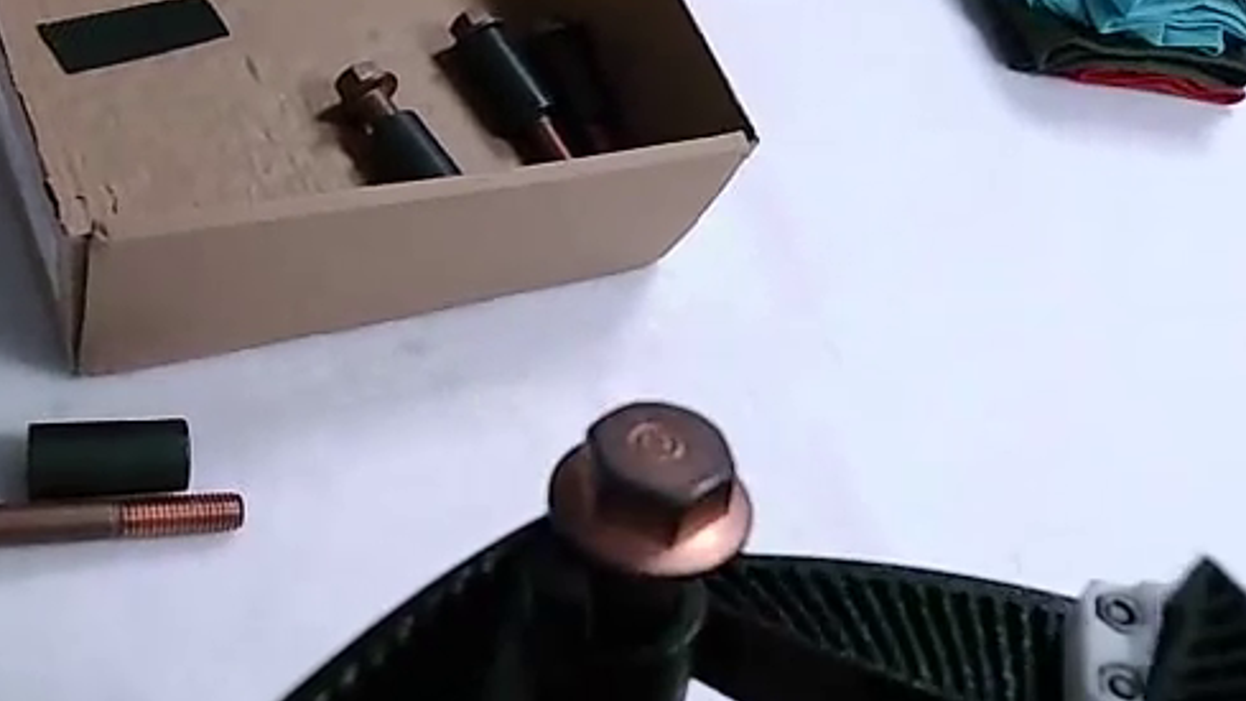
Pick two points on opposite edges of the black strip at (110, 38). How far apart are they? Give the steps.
Physical span ≈ 5.0 cm
Opposite edges: (51, 50), (220, 16)
Apparent span = √((220 − 51)² + (50 − 16)²) = 172 px
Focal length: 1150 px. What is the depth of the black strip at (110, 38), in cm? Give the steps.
Depth = focal length × physical span ÷ apparent span = 1150 × 5.0 ÷ 172 = 33.4 cm
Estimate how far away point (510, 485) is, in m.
0.324
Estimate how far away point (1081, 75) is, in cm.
57.2
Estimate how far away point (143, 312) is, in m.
0.270
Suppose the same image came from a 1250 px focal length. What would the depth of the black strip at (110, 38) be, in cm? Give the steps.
Depth = focal length × physical span ÷ apparent span = 1250 × 5.0 ÷ 172 = 36.3 cm
